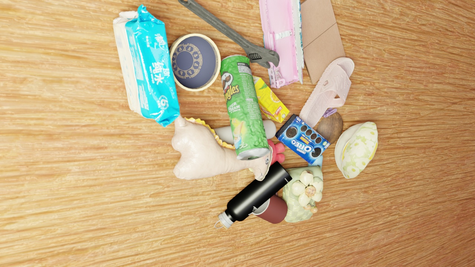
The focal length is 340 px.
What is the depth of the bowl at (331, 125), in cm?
102.6
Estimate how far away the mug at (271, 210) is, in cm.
93.2
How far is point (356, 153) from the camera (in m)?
1.034
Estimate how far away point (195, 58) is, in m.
0.663
